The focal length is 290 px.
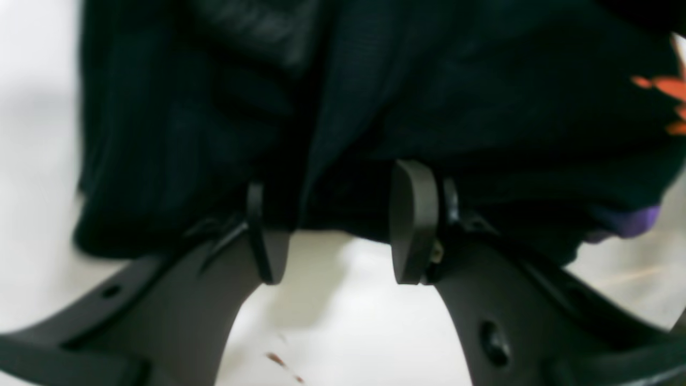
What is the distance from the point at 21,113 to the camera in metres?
0.111

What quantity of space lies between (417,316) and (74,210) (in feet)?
0.538

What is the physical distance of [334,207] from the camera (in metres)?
0.123

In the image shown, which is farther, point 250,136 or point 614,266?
point 614,266

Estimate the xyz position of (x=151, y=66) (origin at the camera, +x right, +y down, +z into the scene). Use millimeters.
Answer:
(-68, -45, 100)

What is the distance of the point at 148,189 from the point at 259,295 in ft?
0.230

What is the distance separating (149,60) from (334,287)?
0.121 metres

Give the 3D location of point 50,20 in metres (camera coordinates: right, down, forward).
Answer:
(-0.110, -0.065, 0.104)

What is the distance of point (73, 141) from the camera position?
0.357 feet

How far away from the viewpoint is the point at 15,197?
0.383 feet

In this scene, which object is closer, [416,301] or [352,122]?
[352,122]

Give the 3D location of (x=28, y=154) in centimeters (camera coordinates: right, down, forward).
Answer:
(-12.9, -1.7, 11.4)

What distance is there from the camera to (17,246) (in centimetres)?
12.1

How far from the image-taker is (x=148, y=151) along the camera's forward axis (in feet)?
0.350

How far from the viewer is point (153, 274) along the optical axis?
61mm

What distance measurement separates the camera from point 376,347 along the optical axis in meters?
0.156

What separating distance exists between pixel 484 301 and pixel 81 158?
0.480ft

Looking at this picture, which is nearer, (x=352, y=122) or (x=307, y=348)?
(x=352, y=122)

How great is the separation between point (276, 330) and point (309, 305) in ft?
0.070

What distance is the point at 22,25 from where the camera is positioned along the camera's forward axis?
0.103 metres

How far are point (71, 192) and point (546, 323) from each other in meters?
0.165
